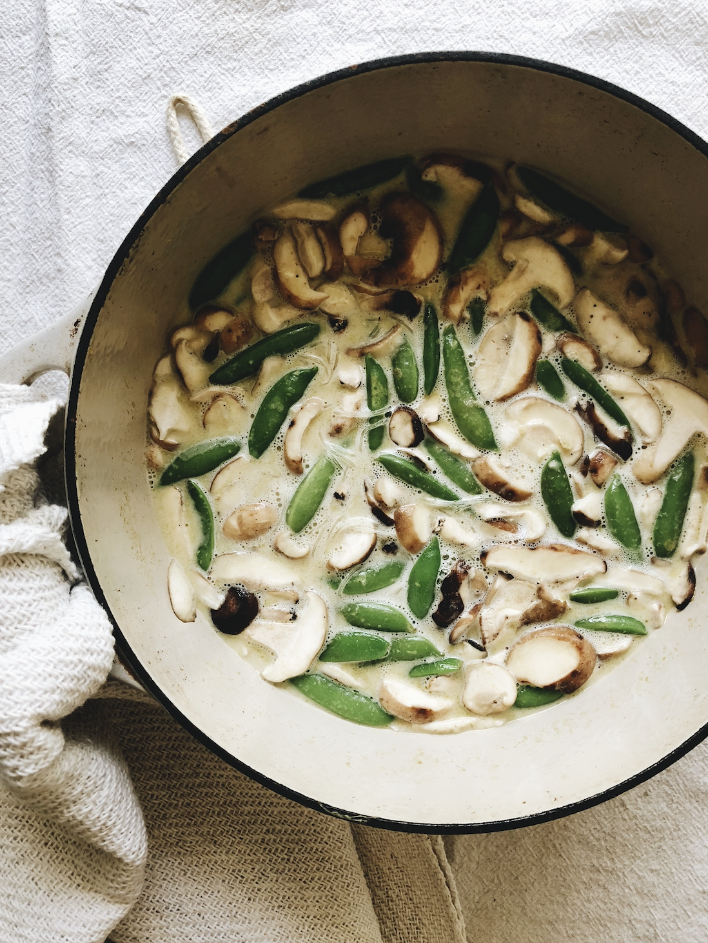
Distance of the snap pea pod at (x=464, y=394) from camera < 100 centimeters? yes
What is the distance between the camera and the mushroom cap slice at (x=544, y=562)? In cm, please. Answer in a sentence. The distance between the camera and the mushroom cap slice at (x=544, y=562) comes out to 53.7 centimeters.
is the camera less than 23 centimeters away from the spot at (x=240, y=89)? no
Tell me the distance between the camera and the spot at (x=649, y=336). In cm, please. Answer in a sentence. Along the camera's viewing axis, the spot at (x=649, y=336) is 53.9 centimeters out.
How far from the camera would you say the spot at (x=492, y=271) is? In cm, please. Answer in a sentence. Seen from the camera, the spot at (x=492, y=271) lies at a depth of 54.1 centimeters.
